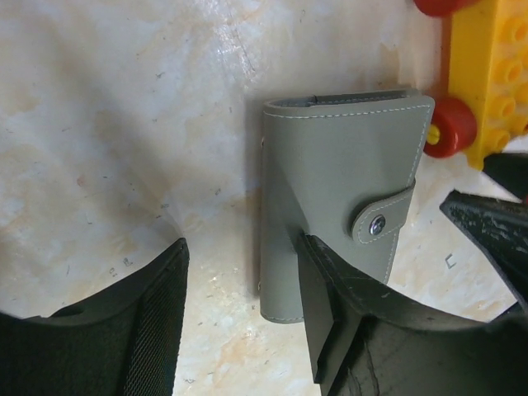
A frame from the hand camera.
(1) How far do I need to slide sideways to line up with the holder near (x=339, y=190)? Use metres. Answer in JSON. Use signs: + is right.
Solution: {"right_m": 0.037}
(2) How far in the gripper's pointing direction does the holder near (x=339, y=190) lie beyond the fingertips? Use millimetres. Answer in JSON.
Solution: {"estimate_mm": 15}
